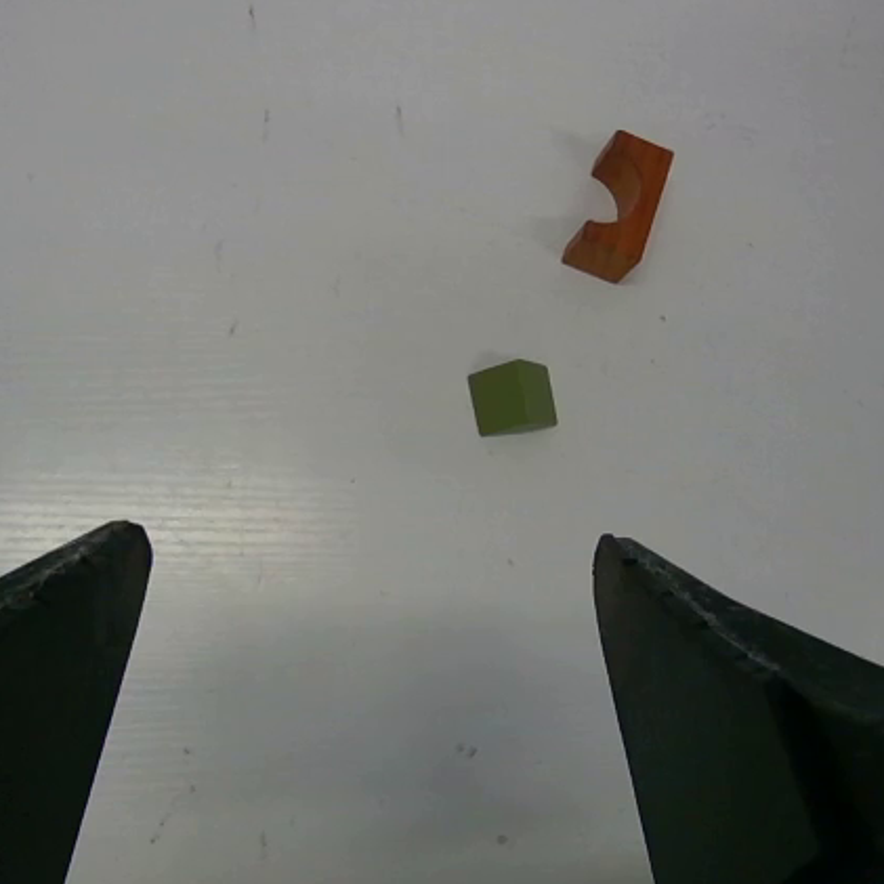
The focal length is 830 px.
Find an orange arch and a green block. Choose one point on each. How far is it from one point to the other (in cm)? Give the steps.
Orange arch: at (626, 202), depth ≈ 39.3 cm
Green block: at (511, 397), depth ≈ 36.9 cm
Offset in the image plane ≈ 11.2 cm
Depth offset = 39.3 − 36.9 = 2.4 cm
Straight-line distance = √(offset in the image plane² + depth offset²) = √(11.2² + 2.4²) = 11.5 cm
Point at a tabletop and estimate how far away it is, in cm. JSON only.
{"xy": [43, 261], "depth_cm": 36.4}
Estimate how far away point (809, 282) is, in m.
0.42
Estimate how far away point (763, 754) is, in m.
0.08
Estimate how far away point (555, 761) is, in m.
0.36
